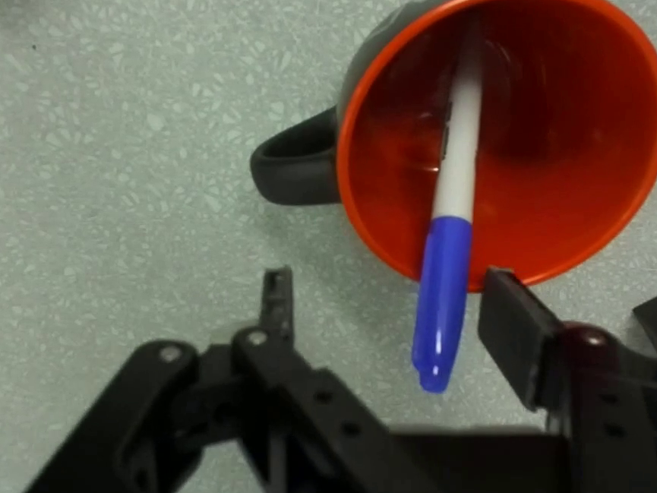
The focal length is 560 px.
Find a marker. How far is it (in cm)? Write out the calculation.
Position in the image: (449, 284)
Opposite edges: (431, 214), (472, 219)
Size in pixels = sqrt((472 - 431)**2 + (219 - 214)**2) = 41 px
Physical size ~ 1.2 cm
Distance from the camera = focal length * physical size / size in pixels = 560 * 1.2 / 41 = 16.4 cm
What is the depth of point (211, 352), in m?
0.125
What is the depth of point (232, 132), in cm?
24.3
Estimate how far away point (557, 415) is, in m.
0.104
